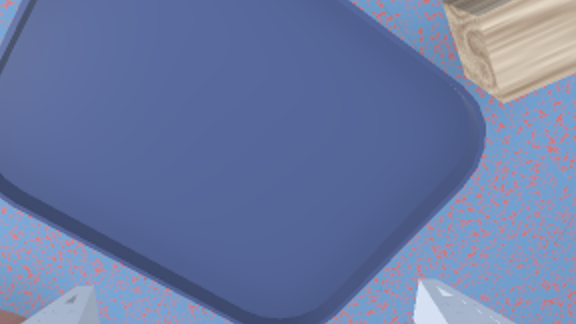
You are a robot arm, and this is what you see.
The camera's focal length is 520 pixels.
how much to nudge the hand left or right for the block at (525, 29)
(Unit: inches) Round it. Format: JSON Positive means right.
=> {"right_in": 4}
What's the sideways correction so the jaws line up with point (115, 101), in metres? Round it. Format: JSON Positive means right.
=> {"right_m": -0.06}
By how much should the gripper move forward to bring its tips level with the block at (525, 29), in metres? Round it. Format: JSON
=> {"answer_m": 0.08}
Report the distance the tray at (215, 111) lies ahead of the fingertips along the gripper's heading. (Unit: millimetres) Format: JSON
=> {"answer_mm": 123}
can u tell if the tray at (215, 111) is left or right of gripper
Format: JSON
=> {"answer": "left"}
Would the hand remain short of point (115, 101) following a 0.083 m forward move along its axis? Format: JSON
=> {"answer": true}
